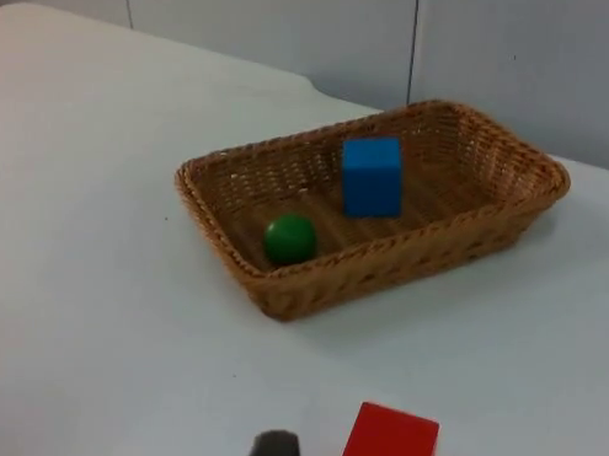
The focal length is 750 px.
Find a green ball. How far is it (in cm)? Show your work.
Location: (290, 235)
Edge pixels: (263, 239), (315, 239)
Size in pixels = 315 - 263 = 52 px
Physical size ≈ 4.1 cm
Depth = focal length * physical size / size in pixels = 750 * 4.1 / 52 = 59.1 cm
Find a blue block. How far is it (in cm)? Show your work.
Location: (372, 160)
Edge pixels: (372, 139), (372, 216)
Size in pixels = 216 - 139 = 77 px
Physical size ≈ 6.8 cm
Depth = focal length * physical size / size in pixels = 750 * 6.8 / 77 = 66.2 cm
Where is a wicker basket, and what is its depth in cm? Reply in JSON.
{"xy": [479, 184], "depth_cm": 70.0}
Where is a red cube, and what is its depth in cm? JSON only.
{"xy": [389, 452], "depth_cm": 43.7}
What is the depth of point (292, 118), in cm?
83.1
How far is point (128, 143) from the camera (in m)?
0.799
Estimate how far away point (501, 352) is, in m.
0.562
